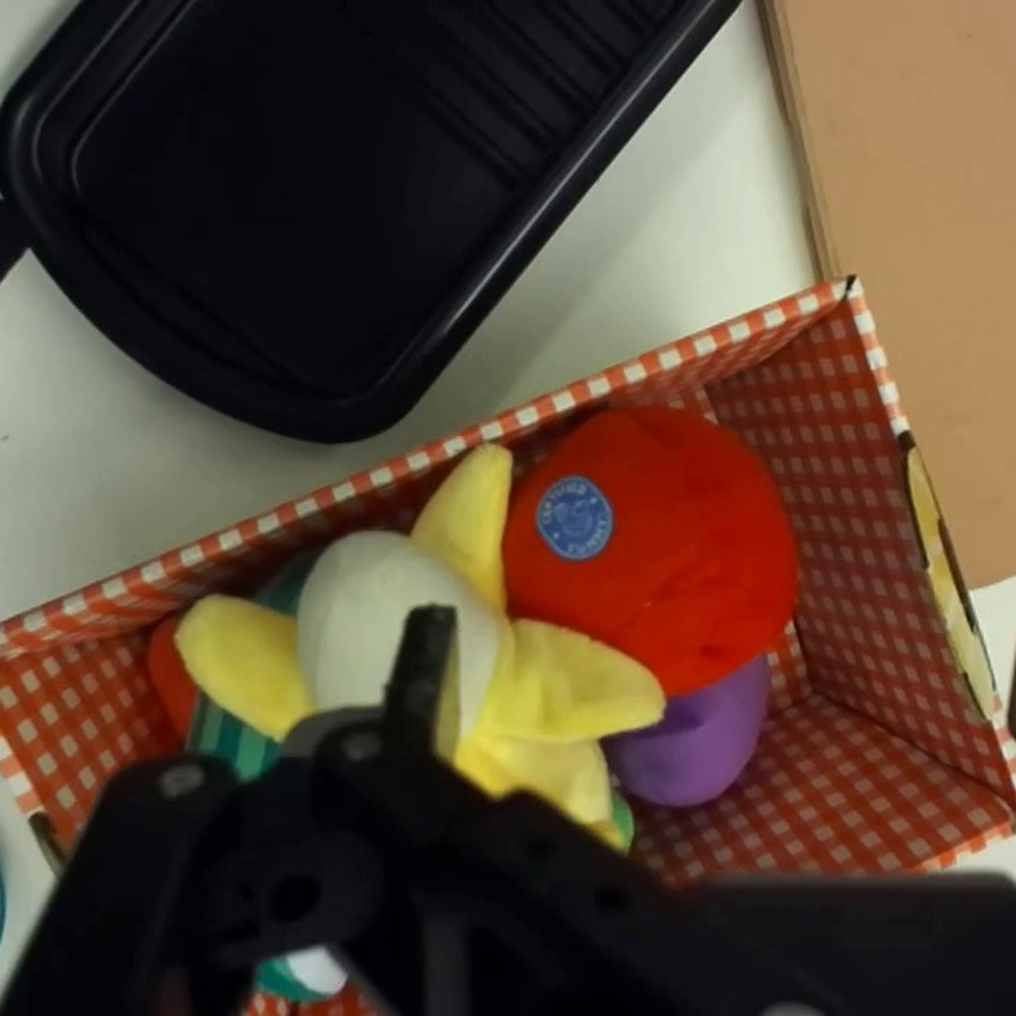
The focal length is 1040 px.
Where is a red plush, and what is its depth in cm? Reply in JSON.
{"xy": [648, 545], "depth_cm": 25.7}
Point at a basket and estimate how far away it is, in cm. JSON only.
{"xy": [881, 788], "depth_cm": 34.1}
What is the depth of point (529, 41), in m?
0.355
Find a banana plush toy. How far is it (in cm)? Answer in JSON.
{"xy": [555, 689], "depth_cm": 24.9}
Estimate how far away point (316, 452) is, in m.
0.367
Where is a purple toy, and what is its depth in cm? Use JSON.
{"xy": [679, 759], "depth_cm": 32.8}
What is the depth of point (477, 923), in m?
0.090
